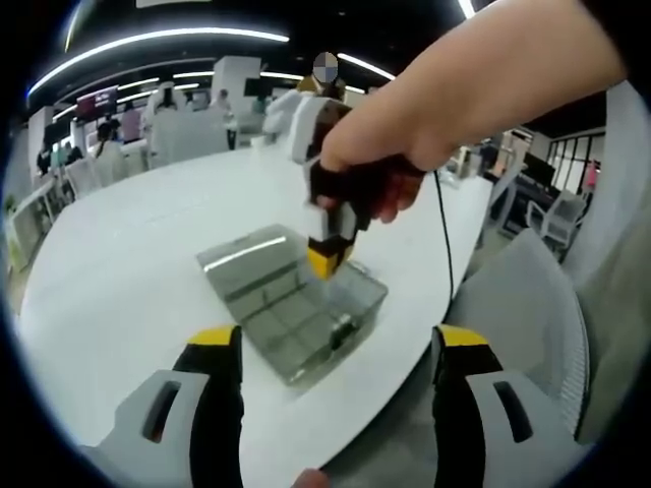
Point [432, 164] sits 13.7 cm from the camera.
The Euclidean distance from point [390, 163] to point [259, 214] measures 36.6 cm.
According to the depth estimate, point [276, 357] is 20.8 cm from the camera.
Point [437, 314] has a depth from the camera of 28.3 cm.
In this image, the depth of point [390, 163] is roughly 17.4 cm.
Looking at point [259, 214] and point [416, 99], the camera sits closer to point [416, 99].
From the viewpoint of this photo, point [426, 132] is 11.2 cm away.
